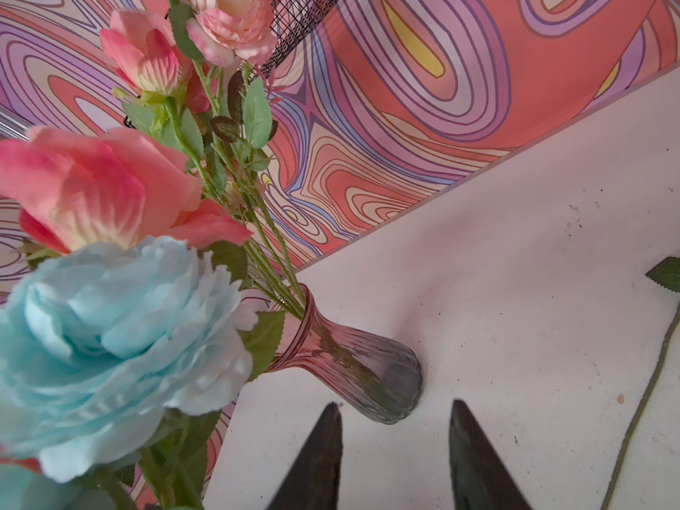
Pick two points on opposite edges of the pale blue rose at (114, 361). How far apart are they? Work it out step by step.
Actual size ≈ 6.0 cm
Edge pixels: (63, 256), (151, 434)
Size in pixels = sqrt((151 - 63)^2 + (434 - 256)^2) = 199 px
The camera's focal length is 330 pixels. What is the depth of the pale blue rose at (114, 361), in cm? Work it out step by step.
Depth = focal length * actual size / size in pixels = 330 * 6.0 / 199 = 9.9 cm
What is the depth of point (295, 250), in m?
0.933
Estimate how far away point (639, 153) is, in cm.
42.3
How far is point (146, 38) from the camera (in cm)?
24.7
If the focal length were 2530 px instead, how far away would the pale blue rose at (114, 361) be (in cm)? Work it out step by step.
Depth = focal length * actual size / size in pixels = 2530 * 6.0 / 199 = 76.3 cm
